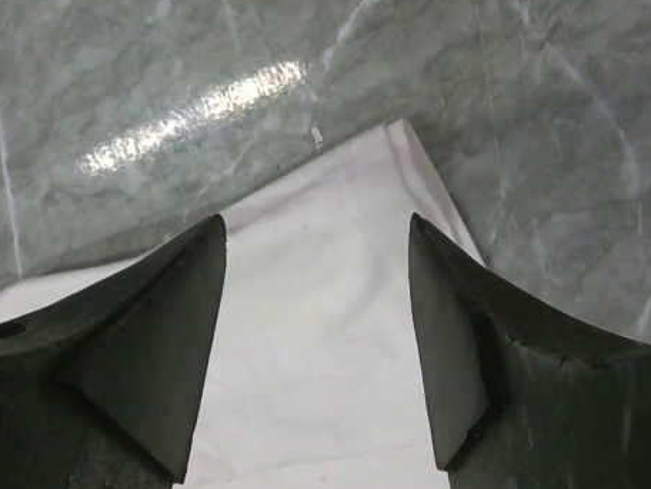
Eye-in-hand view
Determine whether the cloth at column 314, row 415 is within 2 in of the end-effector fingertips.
nope
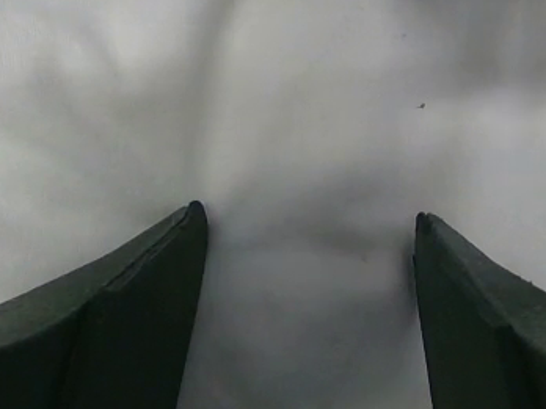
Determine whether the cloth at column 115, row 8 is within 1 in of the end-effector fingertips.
nope
